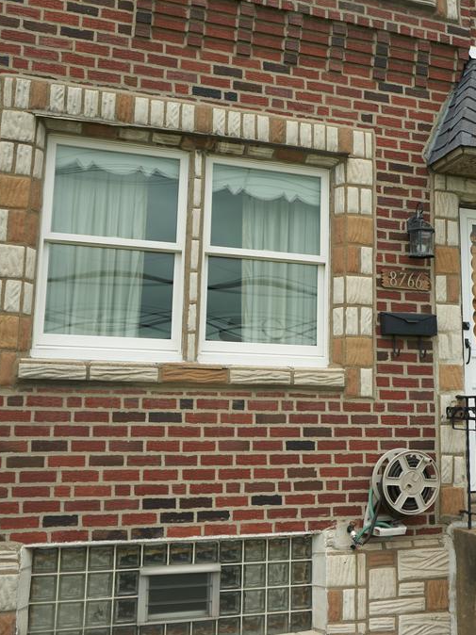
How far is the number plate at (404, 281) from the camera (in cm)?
529.2
